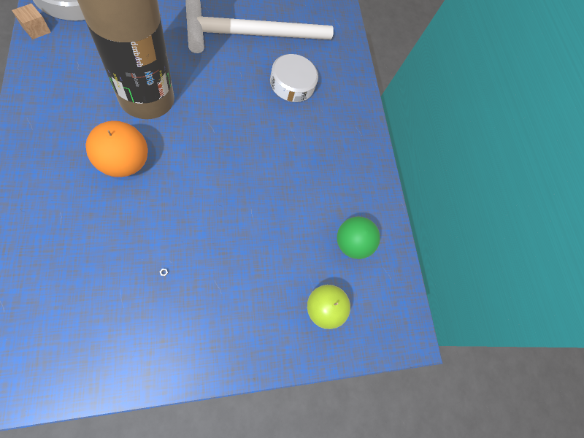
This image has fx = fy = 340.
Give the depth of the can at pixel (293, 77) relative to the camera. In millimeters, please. Seen from the camera, the can at pixel (293, 77) lies at a depth of 605mm.
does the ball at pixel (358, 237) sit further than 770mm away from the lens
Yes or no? No.
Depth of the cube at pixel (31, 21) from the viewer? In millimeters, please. From the viewpoint of this photo, the cube at pixel (31, 21) is 543mm away.
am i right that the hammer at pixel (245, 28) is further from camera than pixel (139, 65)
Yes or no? Yes.
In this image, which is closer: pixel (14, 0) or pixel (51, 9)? Of pixel (14, 0) and pixel (51, 9), the one in front from the camera's view is pixel (51, 9).
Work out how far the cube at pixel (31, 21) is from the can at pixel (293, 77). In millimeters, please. The real-world distance between the cube at pixel (31, 21) and the can at pixel (293, 77) is approximately 426mm.
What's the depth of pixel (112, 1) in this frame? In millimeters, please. In camera coordinates, pixel (112, 1) has a depth of 366mm.
